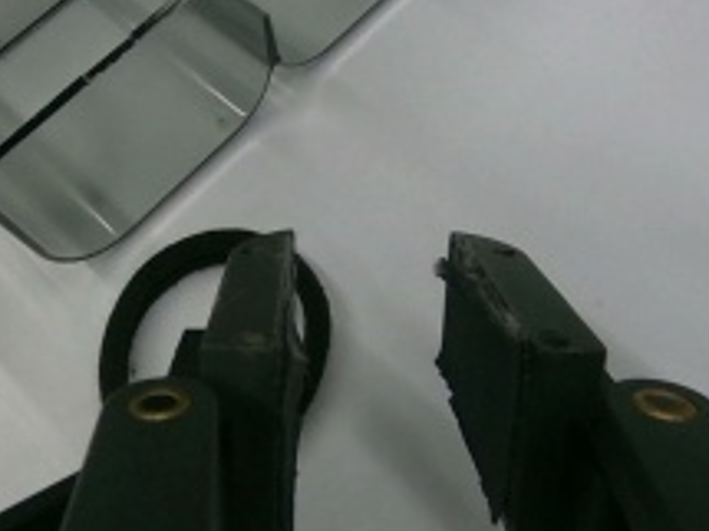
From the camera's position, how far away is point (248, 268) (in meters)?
0.090

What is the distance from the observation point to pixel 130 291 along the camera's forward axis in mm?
137

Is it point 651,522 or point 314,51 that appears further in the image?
point 314,51

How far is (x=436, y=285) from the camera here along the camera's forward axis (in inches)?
5.53

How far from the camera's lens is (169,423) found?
0.066 m

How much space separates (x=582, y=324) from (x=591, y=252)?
0.223ft

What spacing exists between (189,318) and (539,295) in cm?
7.7

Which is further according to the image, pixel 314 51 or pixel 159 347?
pixel 314 51

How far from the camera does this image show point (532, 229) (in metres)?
0.144

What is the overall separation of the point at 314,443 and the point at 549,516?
2.38 inches

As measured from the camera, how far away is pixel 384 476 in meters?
0.128

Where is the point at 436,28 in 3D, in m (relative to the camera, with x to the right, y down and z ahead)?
(0.018, -0.054, 0.163)

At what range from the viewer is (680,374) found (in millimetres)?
133

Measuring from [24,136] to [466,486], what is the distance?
93 mm

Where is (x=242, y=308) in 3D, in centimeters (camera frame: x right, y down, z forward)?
(-1.3, 0.5, 8.1)

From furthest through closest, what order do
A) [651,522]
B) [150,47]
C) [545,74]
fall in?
[545,74] > [150,47] > [651,522]

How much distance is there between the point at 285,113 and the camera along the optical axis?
6.15 inches

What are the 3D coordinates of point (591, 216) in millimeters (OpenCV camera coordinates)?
(47, -10, 145)

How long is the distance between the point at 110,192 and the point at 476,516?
0.088 meters

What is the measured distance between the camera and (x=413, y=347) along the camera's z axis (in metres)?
0.136

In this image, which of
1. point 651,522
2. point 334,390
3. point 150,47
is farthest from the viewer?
point 334,390

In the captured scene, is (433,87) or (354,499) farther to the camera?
(433,87)
